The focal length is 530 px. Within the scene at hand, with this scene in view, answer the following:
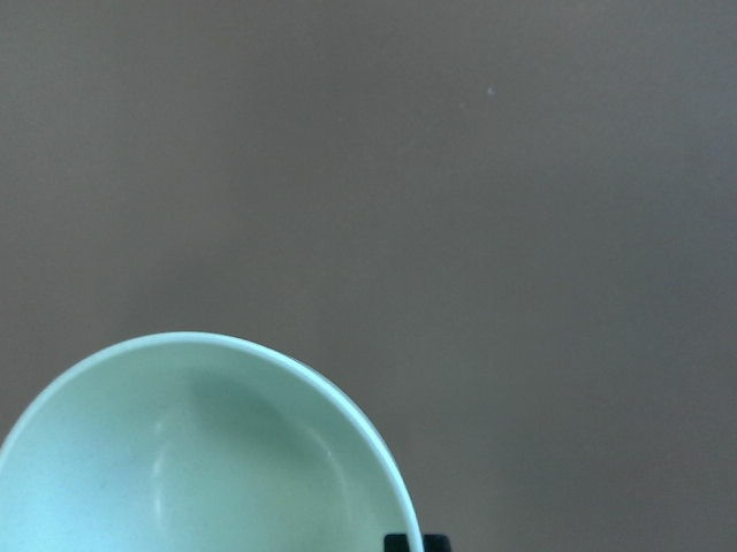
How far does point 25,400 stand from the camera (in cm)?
28.4

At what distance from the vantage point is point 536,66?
8.20 inches

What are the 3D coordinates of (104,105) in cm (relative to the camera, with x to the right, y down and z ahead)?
(-13.6, -8.7, 27.3)

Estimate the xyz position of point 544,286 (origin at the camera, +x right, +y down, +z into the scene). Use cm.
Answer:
(6.7, 0.5, 20.6)

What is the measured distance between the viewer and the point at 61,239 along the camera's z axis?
0.279m

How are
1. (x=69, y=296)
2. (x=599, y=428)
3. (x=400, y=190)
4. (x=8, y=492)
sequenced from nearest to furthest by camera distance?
(x=8, y=492) → (x=599, y=428) → (x=400, y=190) → (x=69, y=296)

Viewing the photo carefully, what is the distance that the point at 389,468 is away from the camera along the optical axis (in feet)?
0.668

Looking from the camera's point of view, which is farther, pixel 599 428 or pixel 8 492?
pixel 599 428

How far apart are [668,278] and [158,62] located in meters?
0.248

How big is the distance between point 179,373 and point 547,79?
0.576 feet

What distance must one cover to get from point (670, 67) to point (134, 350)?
0.213 meters

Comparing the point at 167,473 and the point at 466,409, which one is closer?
the point at 167,473

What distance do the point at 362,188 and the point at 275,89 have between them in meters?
0.063

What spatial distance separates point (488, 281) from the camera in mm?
212

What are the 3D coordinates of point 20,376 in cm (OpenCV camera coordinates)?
(-18.8, 5.5, 28.5)

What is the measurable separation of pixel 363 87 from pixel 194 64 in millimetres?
89

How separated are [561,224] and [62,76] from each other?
26.3 centimetres

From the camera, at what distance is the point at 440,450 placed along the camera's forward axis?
0.216 meters

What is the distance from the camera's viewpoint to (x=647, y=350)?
0.637ft

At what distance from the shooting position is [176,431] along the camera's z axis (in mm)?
189

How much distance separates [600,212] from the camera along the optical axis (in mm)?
200

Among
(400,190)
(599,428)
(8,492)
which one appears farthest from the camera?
(400,190)
